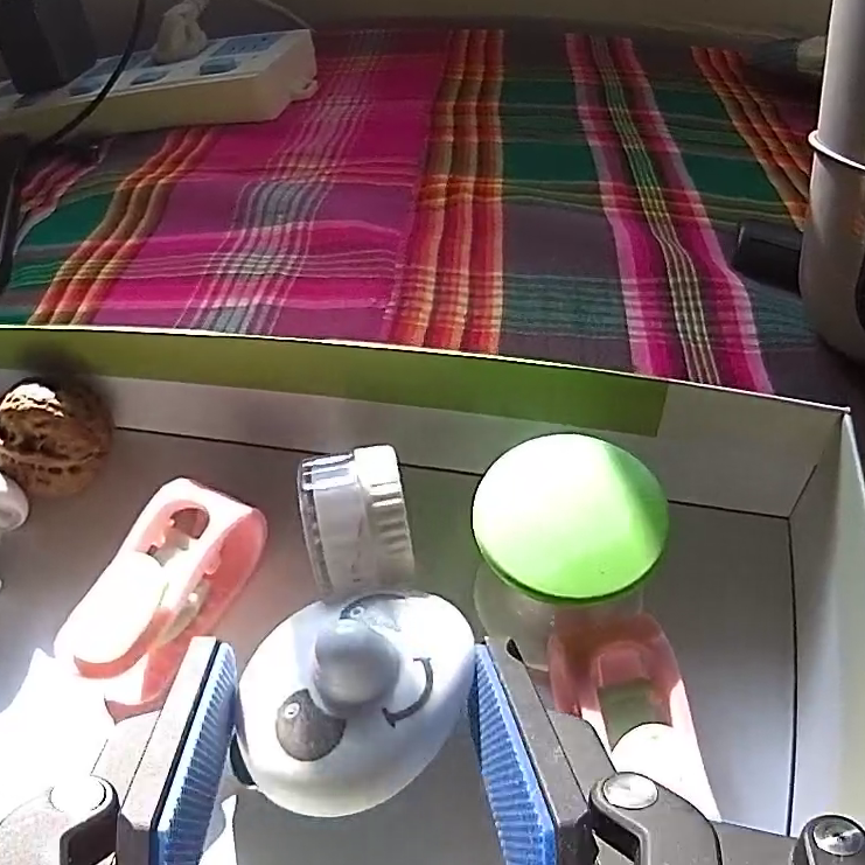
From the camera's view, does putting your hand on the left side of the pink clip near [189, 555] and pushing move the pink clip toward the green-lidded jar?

yes

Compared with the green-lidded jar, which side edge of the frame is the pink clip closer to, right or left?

left

